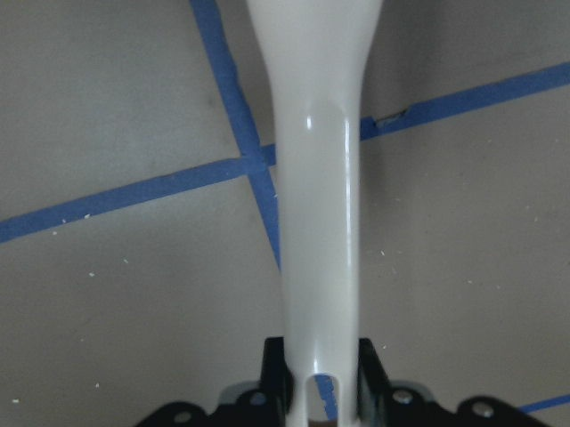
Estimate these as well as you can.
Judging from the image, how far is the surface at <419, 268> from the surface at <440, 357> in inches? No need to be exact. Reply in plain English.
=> Looks like 3 inches.
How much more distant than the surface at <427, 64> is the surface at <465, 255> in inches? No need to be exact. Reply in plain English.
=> Just about 2 inches.
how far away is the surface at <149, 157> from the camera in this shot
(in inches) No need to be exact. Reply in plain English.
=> Somewhere near 7 inches.
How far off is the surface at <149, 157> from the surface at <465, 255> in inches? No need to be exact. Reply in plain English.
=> Roughly 7 inches in a straight line.
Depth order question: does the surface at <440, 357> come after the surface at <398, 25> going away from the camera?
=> yes
